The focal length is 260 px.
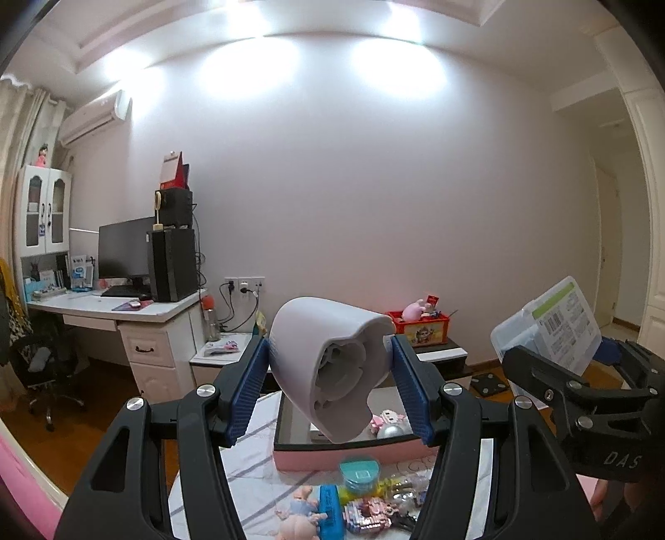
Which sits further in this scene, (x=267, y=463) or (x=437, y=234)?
(x=437, y=234)

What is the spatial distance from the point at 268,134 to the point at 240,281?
0.900m

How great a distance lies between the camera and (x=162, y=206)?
1.088m

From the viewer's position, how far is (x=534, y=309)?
0.102 meters

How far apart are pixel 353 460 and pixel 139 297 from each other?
4.512 feet

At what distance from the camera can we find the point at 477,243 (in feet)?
4.997

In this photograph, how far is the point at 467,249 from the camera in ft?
4.999

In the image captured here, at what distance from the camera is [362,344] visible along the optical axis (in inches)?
4.39

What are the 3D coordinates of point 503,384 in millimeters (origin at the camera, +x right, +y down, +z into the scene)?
(1266, 787, 1375)

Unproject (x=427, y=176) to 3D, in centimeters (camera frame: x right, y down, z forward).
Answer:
(63.5, -61.2, 144.4)

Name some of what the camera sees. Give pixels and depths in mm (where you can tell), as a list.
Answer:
- red toy crate [420,328]: 1335 mm
- desk [116,316]: 892 mm
- white rounded plastic housing [333,366]: 114 mm
- clear box [553,324]
- pink box [305,460]: 279 mm

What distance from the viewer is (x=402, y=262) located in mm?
1504

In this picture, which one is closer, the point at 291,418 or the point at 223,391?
the point at 223,391

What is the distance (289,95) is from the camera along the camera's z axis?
4.336 ft

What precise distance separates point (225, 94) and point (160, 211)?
0.907 m

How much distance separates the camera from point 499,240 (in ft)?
5.028

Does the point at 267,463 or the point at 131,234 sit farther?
the point at 131,234

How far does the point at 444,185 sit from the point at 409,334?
37.92 inches
